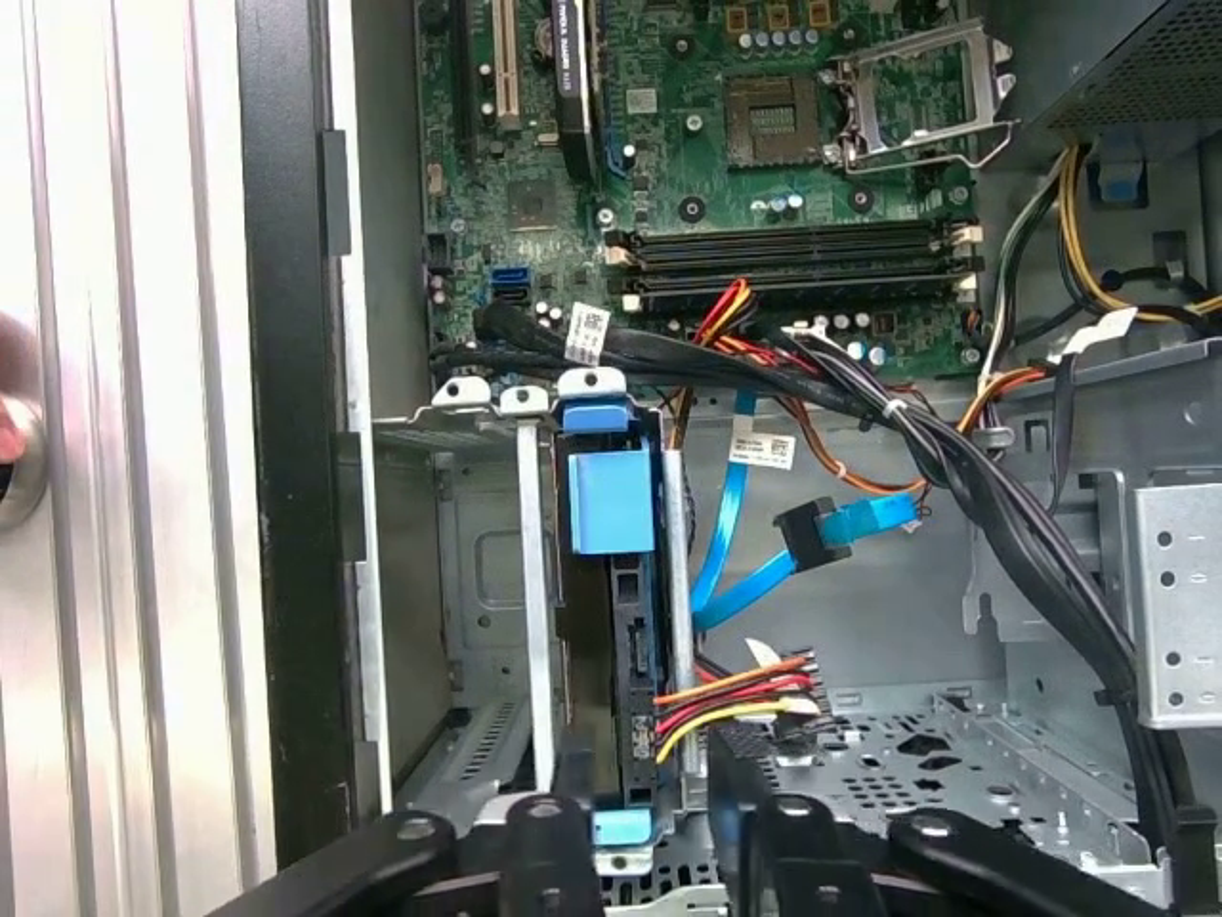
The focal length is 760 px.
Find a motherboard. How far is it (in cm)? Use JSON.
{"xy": [634, 153], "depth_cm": 32.9}
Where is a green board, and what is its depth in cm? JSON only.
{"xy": [673, 58], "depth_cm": 34.0}
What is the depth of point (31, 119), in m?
0.365
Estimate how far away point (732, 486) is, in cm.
29.6
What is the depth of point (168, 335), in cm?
36.3
